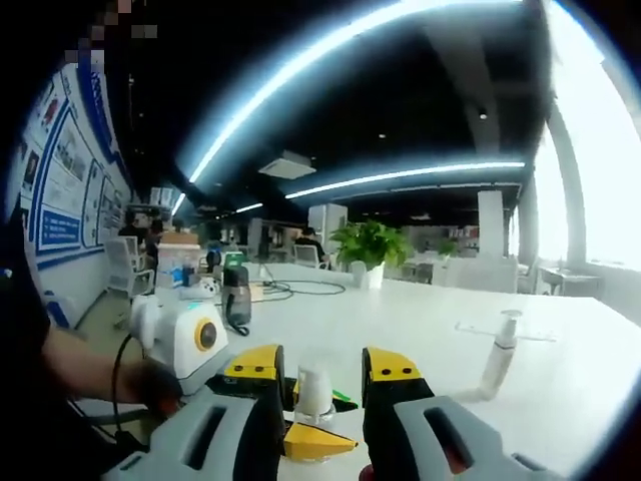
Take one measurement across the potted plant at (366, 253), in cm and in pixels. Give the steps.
Actual size ~ 25.9 cm
Edge pixels: (350, 265), (396, 231)
Size in pixels = sqrt((396 - 350)**2 + (265 - 231)**2) = 57 px
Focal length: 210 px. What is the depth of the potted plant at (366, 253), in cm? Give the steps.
Distance = focal length * actual size / size in pixels = 210 * 25.9 / 57 = 95.4 cm
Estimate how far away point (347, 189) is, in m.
4.92
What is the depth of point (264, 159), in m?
3.81
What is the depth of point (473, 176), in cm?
352.4
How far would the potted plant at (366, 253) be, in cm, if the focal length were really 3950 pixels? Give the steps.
Distance = focal length * actual size / size in pixels = 3950 * 25.9 / 57 = 1794.8 cm
